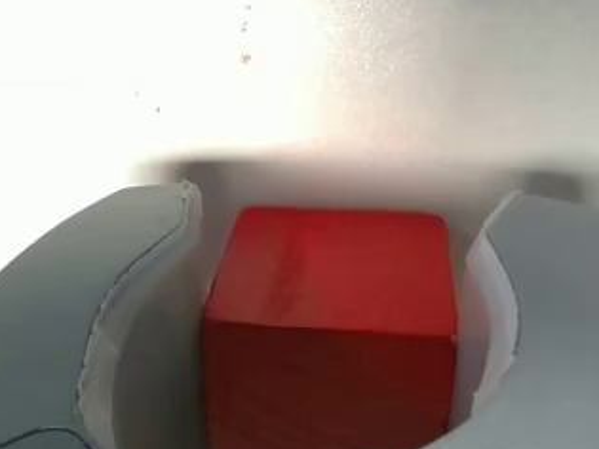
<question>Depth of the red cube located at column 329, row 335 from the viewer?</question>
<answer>11.5cm</answer>
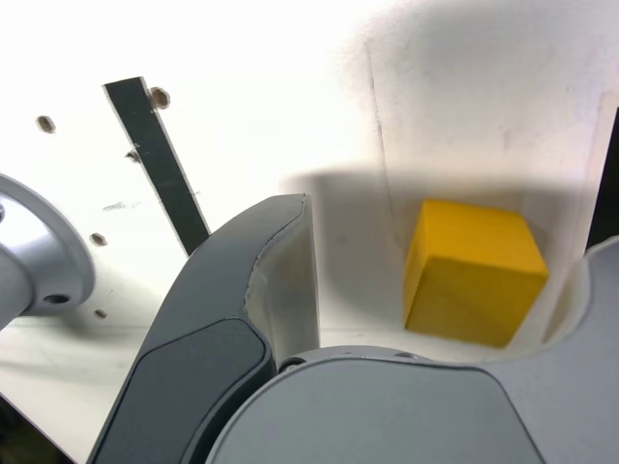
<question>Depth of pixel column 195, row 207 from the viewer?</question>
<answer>18.7cm</answer>
